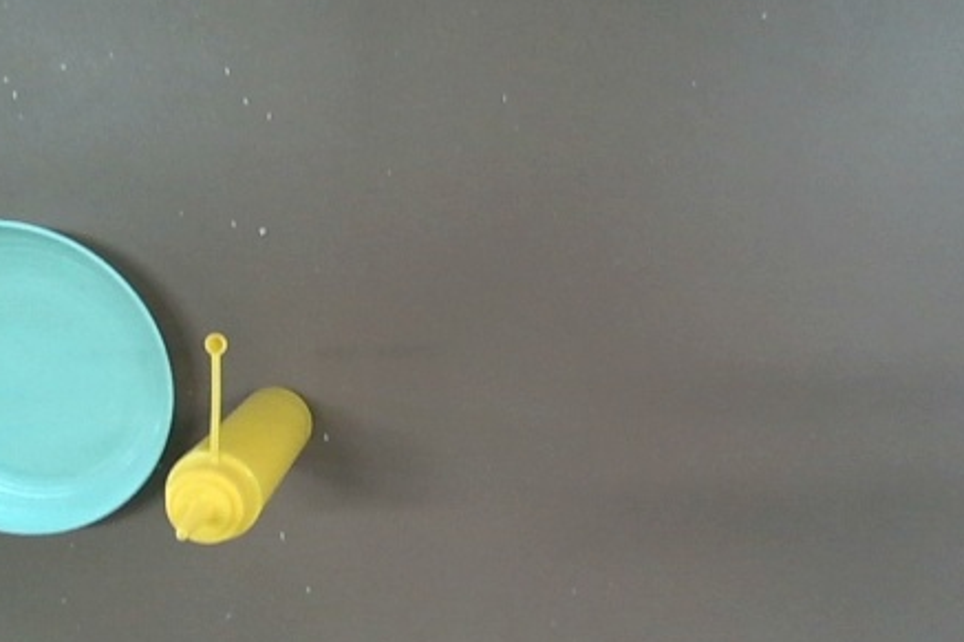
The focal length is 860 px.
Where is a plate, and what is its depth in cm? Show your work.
Position in the image: (5, 360)
Endpoints: (9, 221), (9, 532)
Size in pixels = 532 - 221 = 311 px
Actual size: about 19.8 cm
Distance from the camera = focal length * actual size / size in pixels = 860 * 19.8 / 311 = 54.8 cm
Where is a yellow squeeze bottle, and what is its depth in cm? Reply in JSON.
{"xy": [221, 486], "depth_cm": 41.0}
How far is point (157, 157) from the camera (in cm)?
51.5
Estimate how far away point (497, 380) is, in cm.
54.8
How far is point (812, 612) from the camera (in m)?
0.59
